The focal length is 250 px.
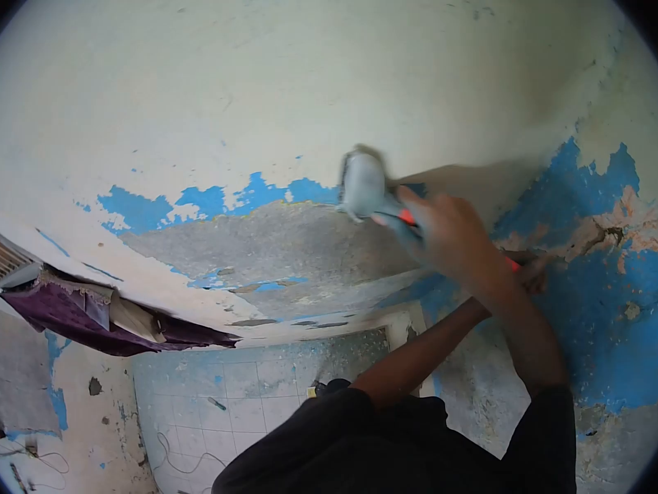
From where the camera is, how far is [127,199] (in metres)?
0.21

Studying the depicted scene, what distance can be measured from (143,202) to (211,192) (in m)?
0.09

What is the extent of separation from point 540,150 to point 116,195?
510 mm

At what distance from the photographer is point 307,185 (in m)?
0.26

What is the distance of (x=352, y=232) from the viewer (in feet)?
1.22

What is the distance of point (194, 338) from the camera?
0.92 metres

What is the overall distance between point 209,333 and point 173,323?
243 millimetres

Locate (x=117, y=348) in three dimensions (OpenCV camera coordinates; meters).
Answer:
(-1.033, 0.489, 0.836)

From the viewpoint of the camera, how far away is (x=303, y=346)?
1.88m

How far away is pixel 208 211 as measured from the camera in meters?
0.26

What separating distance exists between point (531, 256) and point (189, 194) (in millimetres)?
433

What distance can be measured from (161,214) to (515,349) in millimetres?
477

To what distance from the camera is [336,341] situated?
1893 millimetres

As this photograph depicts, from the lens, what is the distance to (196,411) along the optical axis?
5.287 ft

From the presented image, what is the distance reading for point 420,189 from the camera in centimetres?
28.8

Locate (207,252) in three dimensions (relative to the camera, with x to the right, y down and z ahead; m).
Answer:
(-0.184, 0.008, 0.353)

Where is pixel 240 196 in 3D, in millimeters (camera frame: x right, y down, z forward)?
(-91, -54, 250)

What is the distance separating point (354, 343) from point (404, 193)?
70.38 inches
